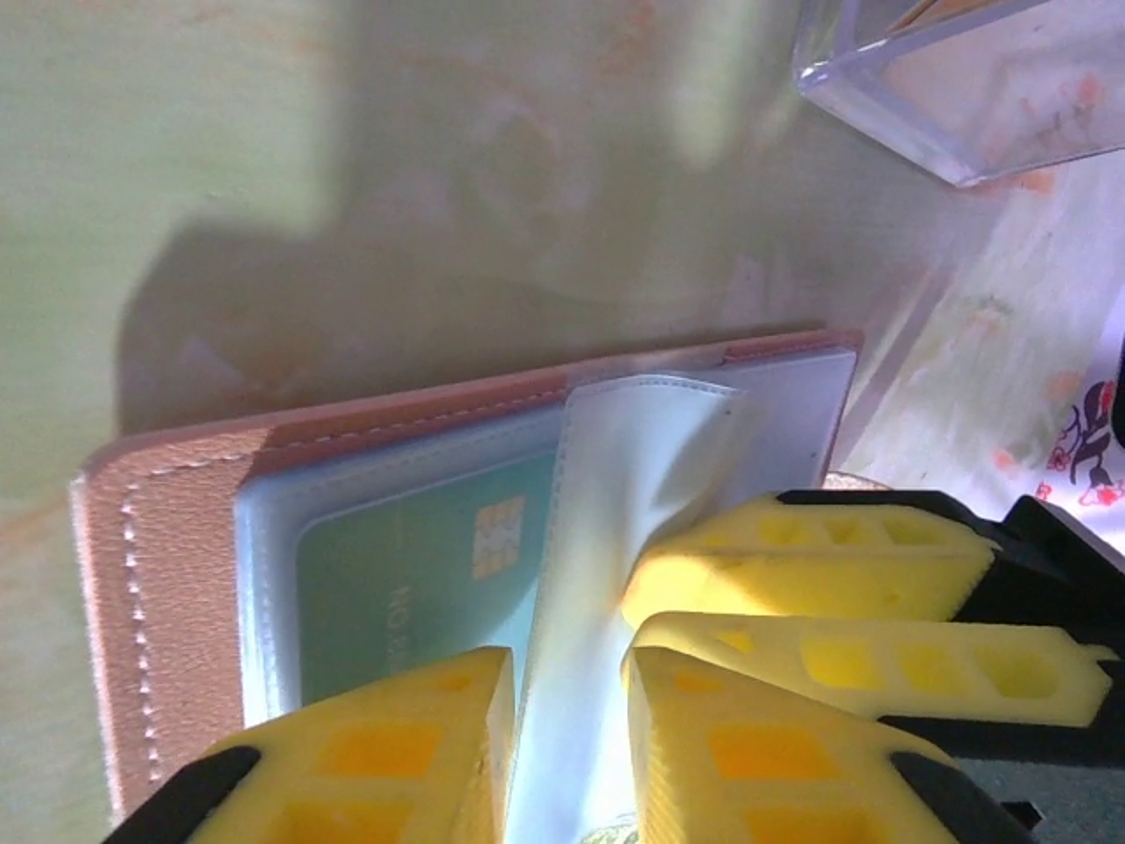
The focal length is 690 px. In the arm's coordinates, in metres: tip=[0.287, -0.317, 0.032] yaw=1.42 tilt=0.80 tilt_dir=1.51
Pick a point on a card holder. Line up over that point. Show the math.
Card holder: at (167, 582)
Going straight down, the gripper lands at: (508, 593)
Gap right in the image ≈ -0.042 m
Gap up in the image ≈ 0.022 m
Image right, in the arm's axes = (cos(yaw), sin(yaw)) = (cos(1.42), sin(1.42)) = (0.150, 0.989)
Image up, in the arm's axes = (-sin(yaw), cos(yaw)) = (-0.989, 0.150)
Move = gap right · image right + gap up · image up = -0.042 · (0.150, 0.989) + 0.022 · (-0.989, 0.150) = (-0.028, -0.038) m
Goal = tip + move = (0.287, -0.317) + (-0.028, -0.038) = (0.259, -0.355) m
Length of the move = √((-0.028)² + (-0.038)²) = 0.047 m
Lined up already (within 0.02 m)? 0.047 ≥ 0.02, so no
